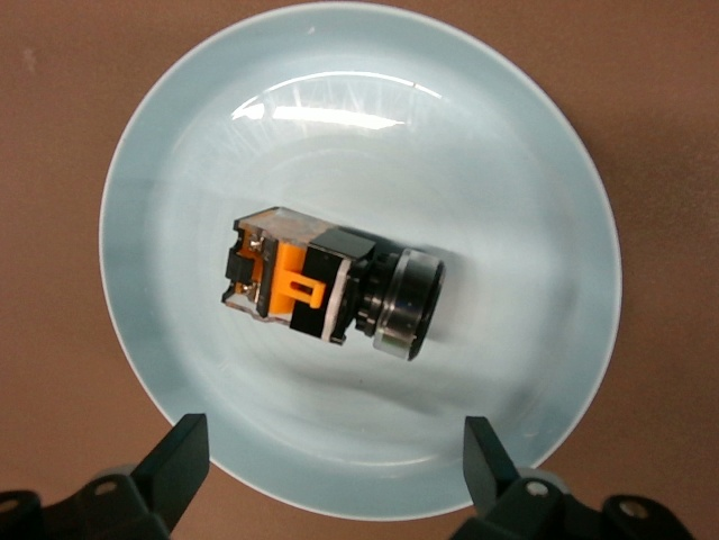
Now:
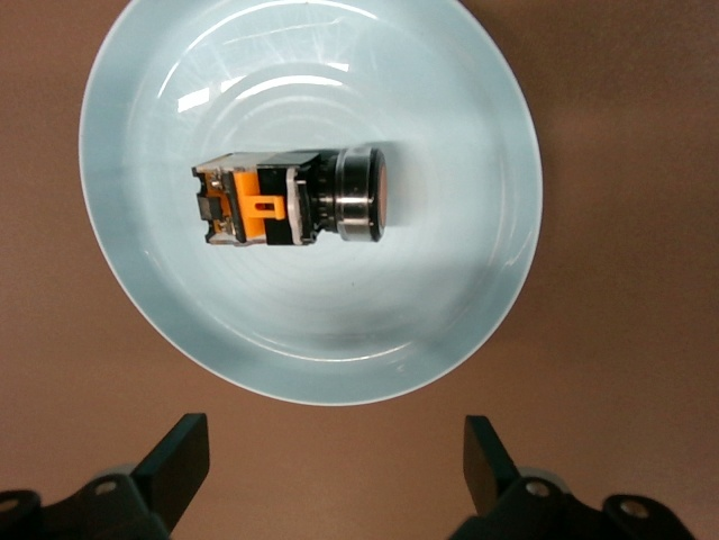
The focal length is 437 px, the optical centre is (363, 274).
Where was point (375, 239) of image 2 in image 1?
[411, 358]
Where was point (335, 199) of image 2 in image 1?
[383, 304]
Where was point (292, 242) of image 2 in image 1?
[319, 336]
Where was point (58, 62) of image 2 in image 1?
[127, 53]
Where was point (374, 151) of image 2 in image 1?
[440, 266]
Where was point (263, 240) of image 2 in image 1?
[286, 321]
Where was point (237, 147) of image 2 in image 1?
[285, 202]
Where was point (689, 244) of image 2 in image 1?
out of view
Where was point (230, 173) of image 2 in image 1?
[276, 242]
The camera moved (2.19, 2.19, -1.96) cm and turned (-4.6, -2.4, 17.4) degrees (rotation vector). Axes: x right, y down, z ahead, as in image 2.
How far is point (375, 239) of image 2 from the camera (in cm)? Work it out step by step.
Same point in image 1: (411, 358)
Lens distortion: small
With the camera's turn undone = (411, 358) rotated by (4.6, 2.4, -17.4) degrees = (446, 302)
Disparity in x = 446 − 375 = 71 px
Pixels from centre = 446 − 363 = 83 px
Depth = (focal length × move right − pixels from centre × move ahead) / disparity = (437 × 2.19 − 83 × (-1.96)) / 71 = (957.03 − (-162.68)) / 71 = 1119.71 / 71 = 15.8 cm
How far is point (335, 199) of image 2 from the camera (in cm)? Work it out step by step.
Same point in image 1: (383, 304)
Lens distortion: small
With the camera's turn undone = (383, 304) rotated by (4.6, 2.4, -17.4) degrees = (404, 259)
Disparity in x = 404 − 335 = 69 px
Pixels from centre = 404 − 363 = 41 px
Depth = (focal length × move right − pixels from centre × move ahead) / disparity = (437 × 2.19 − 41 × (-1.96)) / 69 = (957.03 − (-80.36)) / 69 = 1037.39 / 69 = 15.0 cm
